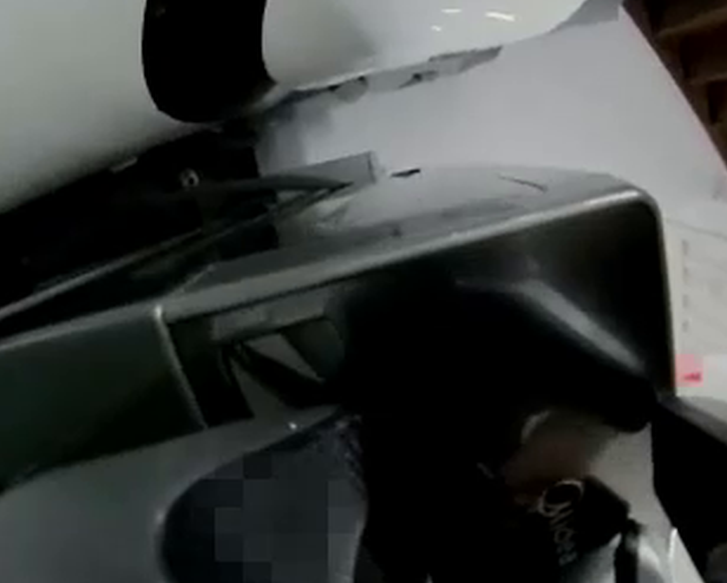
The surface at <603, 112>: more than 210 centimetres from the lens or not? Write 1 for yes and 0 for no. 0
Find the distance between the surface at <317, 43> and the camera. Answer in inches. Depth: 9.7 inches.
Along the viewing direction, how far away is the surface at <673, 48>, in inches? About 35.6 inches.
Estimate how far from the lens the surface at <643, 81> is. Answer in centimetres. Around 103.8 centimetres.
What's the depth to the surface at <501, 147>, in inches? 51.2 inches from the camera.
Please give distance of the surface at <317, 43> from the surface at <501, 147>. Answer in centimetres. Just about 127.2 centimetres.
